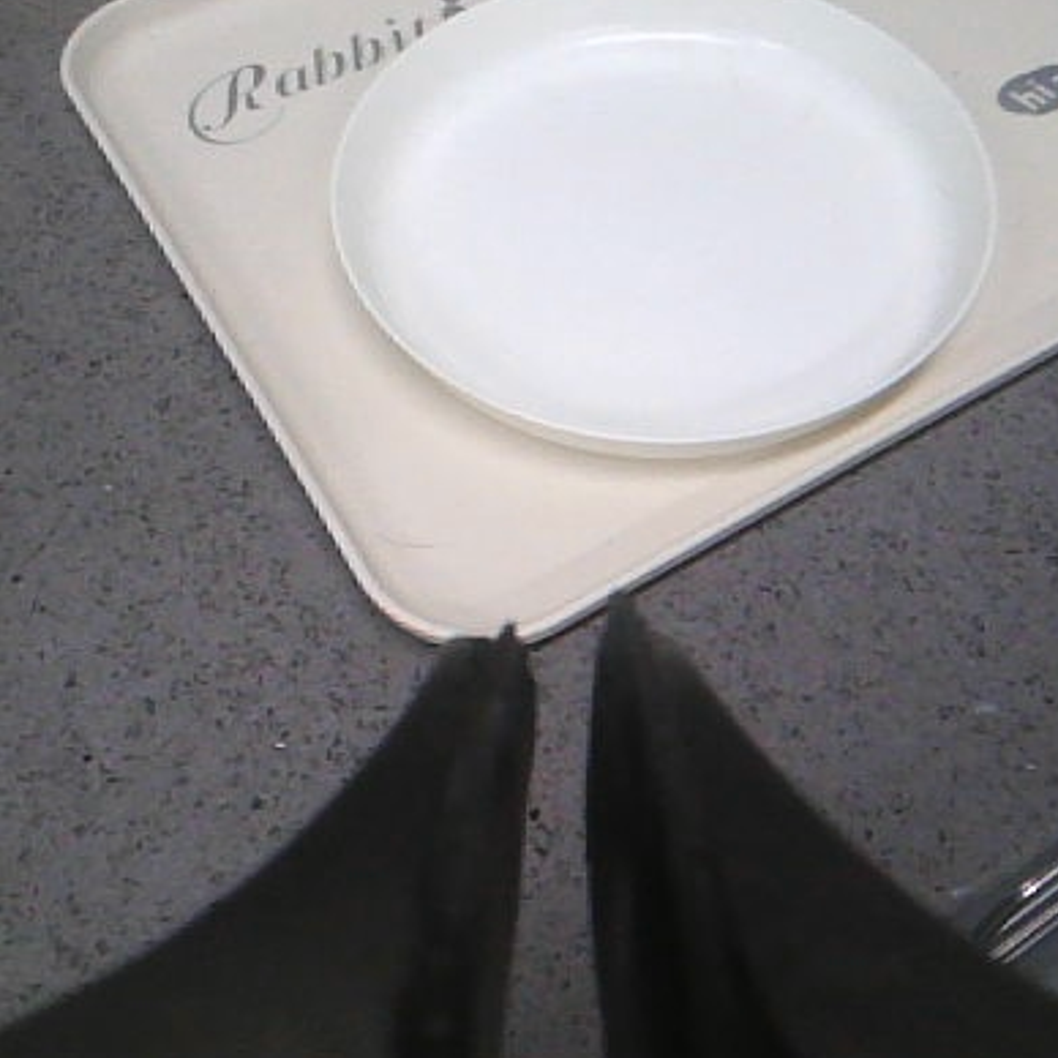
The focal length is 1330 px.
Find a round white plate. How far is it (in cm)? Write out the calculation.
Location: (658, 211)
Opposite edges: (334, 212), (993, 212)
Span in the image = 993 - 334 = 659 px
Physical span ≈ 18.1 cm
Distance from the camera = focal length * physical span / span in the image = 1330 * 18.1 / 659 = 36.5 cm
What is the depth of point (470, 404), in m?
0.350
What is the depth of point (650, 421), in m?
0.343
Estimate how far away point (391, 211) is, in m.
0.384
